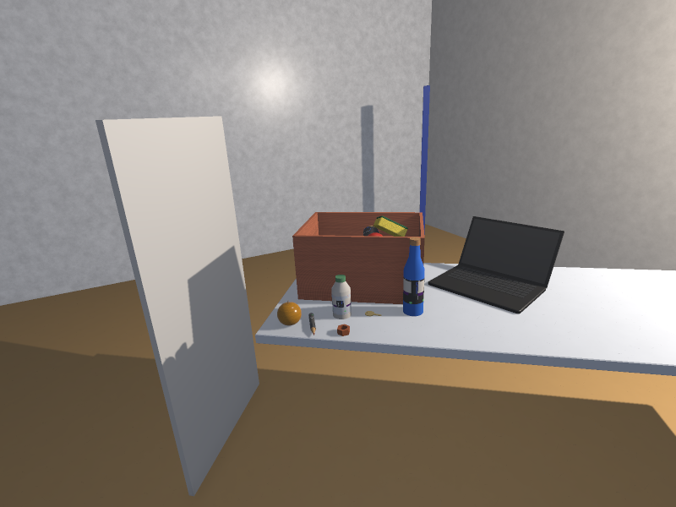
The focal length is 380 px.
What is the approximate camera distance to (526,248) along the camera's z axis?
4.233 ft

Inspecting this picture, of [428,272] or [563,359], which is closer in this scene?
[563,359]

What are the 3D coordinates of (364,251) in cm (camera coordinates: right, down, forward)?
(8.1, -0.6, 114.9)

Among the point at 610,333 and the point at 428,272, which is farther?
the point at 428,272

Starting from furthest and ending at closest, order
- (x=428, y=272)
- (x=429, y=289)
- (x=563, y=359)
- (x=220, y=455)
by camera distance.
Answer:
(x=220, y=455), (x=428, y=272), (x=429, y=289), (x=563, y=359)

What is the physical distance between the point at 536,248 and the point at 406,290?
50.8cm

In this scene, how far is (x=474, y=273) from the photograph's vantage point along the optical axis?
1.35 metres

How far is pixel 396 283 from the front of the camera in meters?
1.17

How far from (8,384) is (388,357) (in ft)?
6.58

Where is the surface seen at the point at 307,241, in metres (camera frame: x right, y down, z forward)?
(-0.095, -0.038, 1.172)

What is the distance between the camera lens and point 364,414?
1682 millimetres

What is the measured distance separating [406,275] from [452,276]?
32.6 cm

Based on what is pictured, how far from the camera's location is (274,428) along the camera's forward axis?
1.63 meters

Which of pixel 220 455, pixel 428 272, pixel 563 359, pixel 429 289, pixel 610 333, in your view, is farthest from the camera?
pixel 220 455

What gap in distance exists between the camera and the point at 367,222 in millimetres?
1418

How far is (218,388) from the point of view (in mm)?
1501

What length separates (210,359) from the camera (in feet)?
4.72

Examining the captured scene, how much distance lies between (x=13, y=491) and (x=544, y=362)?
6.132 feet

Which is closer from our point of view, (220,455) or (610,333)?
(610,333)

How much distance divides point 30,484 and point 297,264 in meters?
1.34

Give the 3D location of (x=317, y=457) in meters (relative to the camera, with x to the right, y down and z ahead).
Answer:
(-0.081, 0.797, 1.481)

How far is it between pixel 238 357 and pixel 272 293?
1213 millimetres

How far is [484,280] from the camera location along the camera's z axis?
129.8cm
